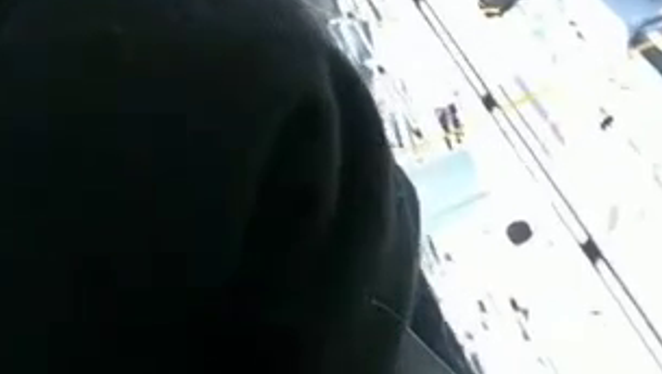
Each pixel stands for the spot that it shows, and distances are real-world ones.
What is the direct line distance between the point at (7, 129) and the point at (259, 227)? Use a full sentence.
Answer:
From the point at (7, 129) to the point at (259, 227) it is 38 millimeters.
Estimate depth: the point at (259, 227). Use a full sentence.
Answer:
In camera coordinates, the point at (259, 227) has a depth of 93 millimeters.
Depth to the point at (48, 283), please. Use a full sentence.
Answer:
From the lens, the point at (48, 283) is about 92 millimeters away.
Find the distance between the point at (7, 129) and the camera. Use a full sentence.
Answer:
From the lens, the point at (7, 129) is about 93 millimeters away.
